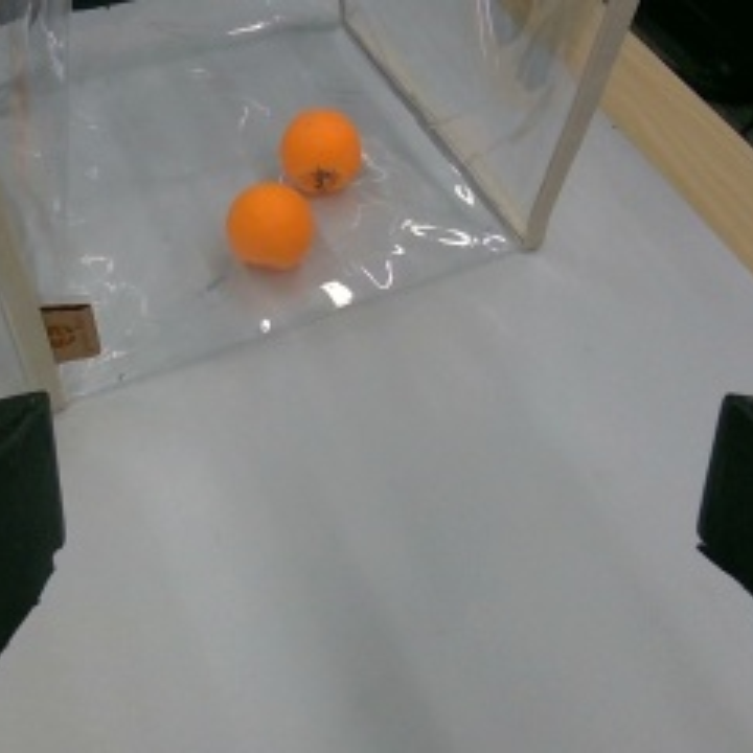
will need to grip the orange ball near (321, 139), how wide is it
Tell me briefly.
Answer: Somewhere near 1.5 inches.
Given the orange ball near (321, 139) and the small tag, return the one farther from the camera. Answer in a sentence.
Answer: It's the orange ball.
